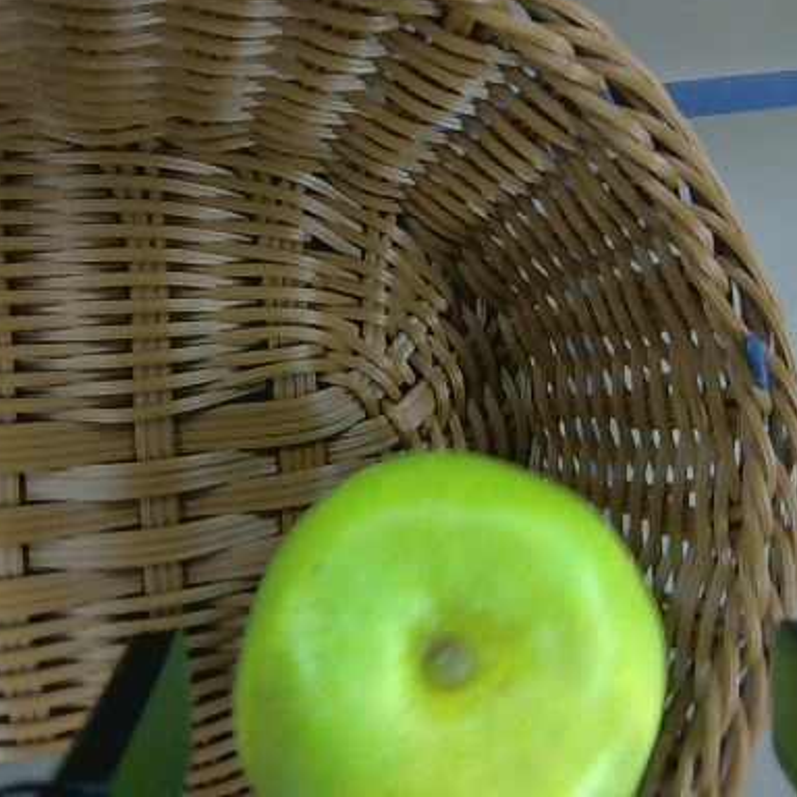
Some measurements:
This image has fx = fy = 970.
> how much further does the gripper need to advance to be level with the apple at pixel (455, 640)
That'd be 15 millimetres.
